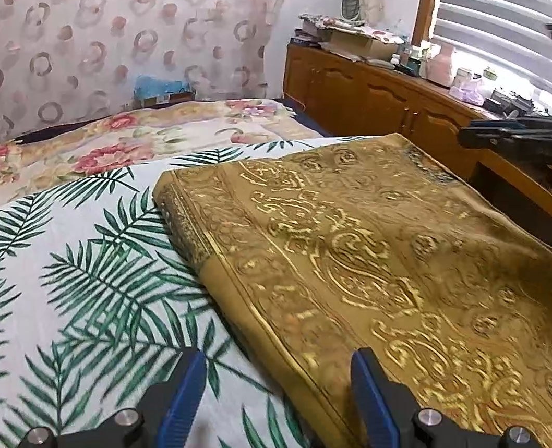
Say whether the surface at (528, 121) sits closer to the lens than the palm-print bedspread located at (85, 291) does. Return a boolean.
false
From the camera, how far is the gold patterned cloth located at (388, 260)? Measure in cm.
around 20 centimeters
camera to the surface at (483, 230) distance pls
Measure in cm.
around 23 centimeters
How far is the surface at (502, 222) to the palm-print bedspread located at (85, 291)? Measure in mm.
around 337 millimeters
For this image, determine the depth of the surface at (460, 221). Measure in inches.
around 10 inches
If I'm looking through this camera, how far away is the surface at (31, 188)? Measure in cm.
around 76 centimeters
